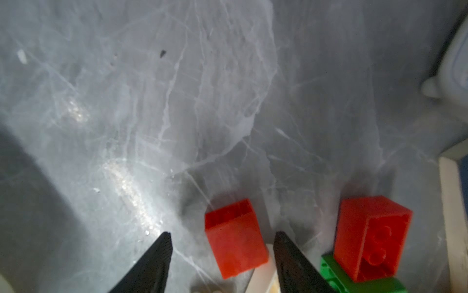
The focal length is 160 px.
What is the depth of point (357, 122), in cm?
10.8
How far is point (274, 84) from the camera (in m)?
0.10
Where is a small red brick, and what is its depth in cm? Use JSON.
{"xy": [235, 238], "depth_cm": 9.7}
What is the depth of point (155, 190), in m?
0.10
